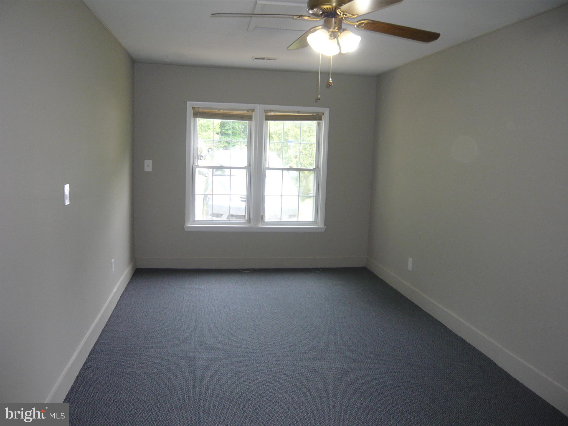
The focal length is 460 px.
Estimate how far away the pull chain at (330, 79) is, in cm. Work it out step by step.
Edges: (332, 56), (328, 87)
Real size ≈ 16.4 cm
Size in the image = √((332 − 328)² + (87 − 56)²) = 31 px
Distance = focal length × real size ÷ size in the image = 460 × 16.4 ÷ 31 = 243.4 cm
